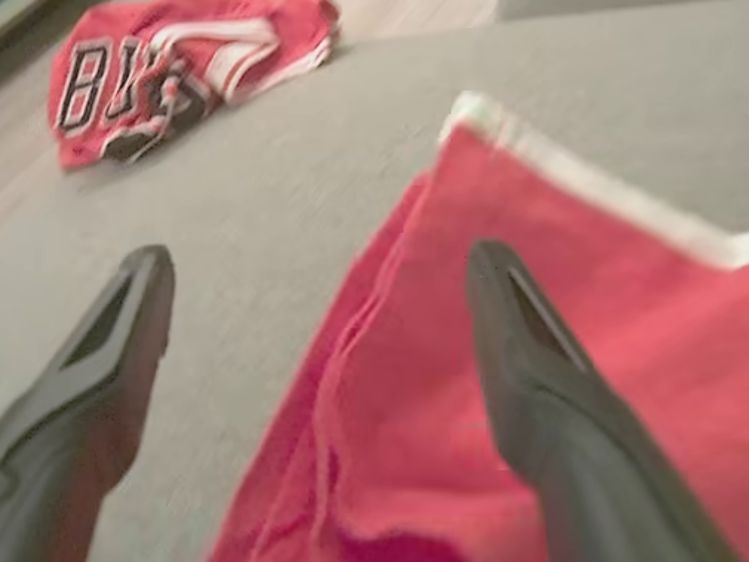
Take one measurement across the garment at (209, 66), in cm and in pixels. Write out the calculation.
Physical size ~ 18.3 cm
Opposite edges: (49, 93), (332, 47)
Size in the image = sqrt((332 - 49)**2 + (93 - 47)**2) = 287 px
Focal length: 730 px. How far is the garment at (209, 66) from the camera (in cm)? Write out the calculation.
Depth = focal length * physical size / size in the image = 730 * 18.3 / 287 = 46.5 cm
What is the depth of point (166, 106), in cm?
45.2
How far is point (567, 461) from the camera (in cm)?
7.3
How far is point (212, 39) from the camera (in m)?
0.472
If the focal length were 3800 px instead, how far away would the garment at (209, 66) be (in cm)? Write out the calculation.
Depth = focal length * physical size / size in the image = 3800 * 18.3 / 287 = 242.3 cm
